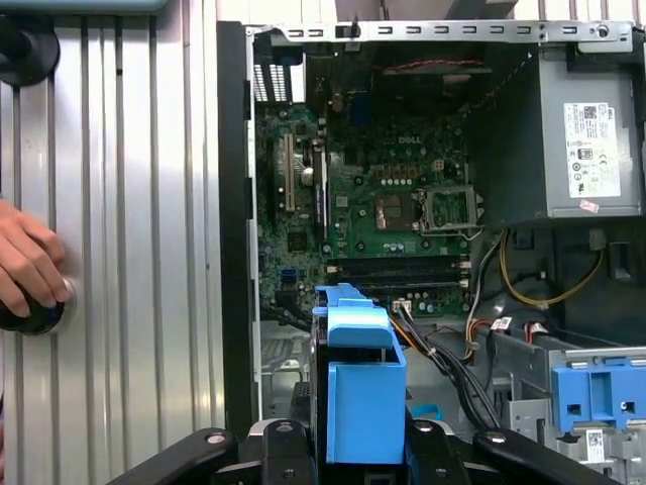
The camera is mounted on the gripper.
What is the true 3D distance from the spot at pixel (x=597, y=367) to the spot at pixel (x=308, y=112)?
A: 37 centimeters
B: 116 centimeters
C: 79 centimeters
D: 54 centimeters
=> A
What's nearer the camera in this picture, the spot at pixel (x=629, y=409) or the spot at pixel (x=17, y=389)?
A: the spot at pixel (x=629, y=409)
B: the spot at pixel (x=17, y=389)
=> A
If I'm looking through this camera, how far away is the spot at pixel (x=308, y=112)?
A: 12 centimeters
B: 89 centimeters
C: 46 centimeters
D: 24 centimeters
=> C
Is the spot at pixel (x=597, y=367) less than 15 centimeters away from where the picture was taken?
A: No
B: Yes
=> A
